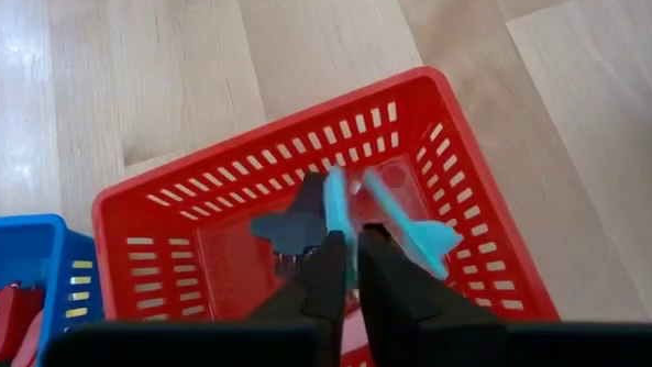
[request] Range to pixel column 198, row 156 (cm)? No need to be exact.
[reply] Looks like 14 centimetres.
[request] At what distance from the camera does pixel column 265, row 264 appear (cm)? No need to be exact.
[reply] It's 18 centimetres away.
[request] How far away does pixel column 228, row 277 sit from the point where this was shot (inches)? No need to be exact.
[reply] Roughly 7 inches.
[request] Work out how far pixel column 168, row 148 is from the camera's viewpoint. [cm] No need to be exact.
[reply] Its depth is about 21 centimetres.
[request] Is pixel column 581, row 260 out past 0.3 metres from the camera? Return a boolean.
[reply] False
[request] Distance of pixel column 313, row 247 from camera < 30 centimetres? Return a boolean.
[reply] True
